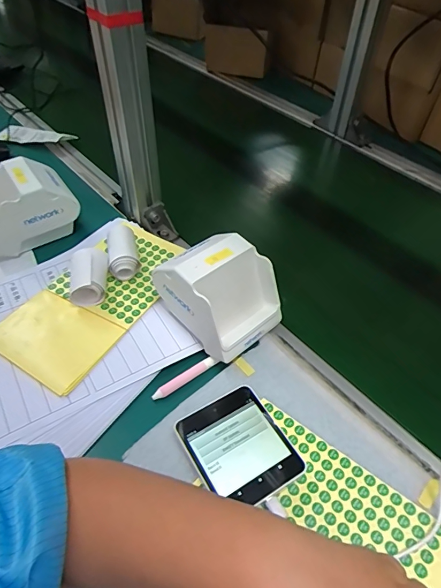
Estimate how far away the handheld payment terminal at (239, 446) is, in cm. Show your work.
Endpoints: (207, 404), (270, 496)
Physical size ≈ 10.0 cm
Size in the image = √((270 - 207)² + (496 - 404)²) = 112 px
Focal length ≈ 410 px
Distance = focal length · physical size / size in the image = 410 · 10.0 / 112 = 36.6 cm
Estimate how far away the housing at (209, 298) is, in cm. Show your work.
Endpoints: (189, 248), (260, 339)
Physical size ≈ 12.4 cm
Size in the image = √((260 - 189)² + (339 - 248)²) = 115 px
Distance = focal length · physical size / size in the image = 410 · 12.4 / 115 = 44.2 cm
